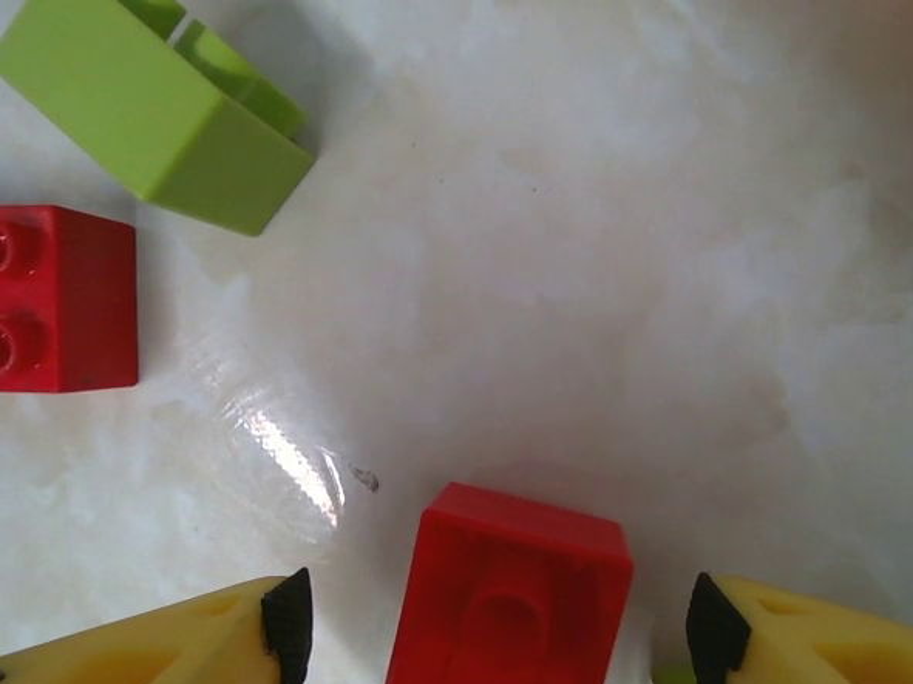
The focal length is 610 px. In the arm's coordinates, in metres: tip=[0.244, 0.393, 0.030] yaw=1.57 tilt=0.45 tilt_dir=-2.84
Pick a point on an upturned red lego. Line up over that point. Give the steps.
Upturned red lego: pixel (512, 618)
Spot straight below the gripper: (498, 606)
Error right in the picture ≈ 0.002 m
Error up in the picture ≈ -0.001 m
Picture right, in the arm's axes = (cos(yaw), sin(yaw)) = (cos(1.57), sin(1.57)) = (0.001, 1.000)
Picture up, in the arm's axes = (-sin(yaw), cos(yaw)) = (-1.000, 0.001)
Move = error right × picture right + error up × picture up = 0.002 × (0.001, 1.000) + (-0.001) × (-1.000, 0.001) = (0.001, 0.002) m
New position = tip + move = (0.244, 0.393) + (0.001, 0.002) = (0.245, 0.395) m
Distance to move = √(0.001² + 0.002²) = 0.002 m
Lined up before the move (within 0.02 m)? 0.002 < 0.02, so yes
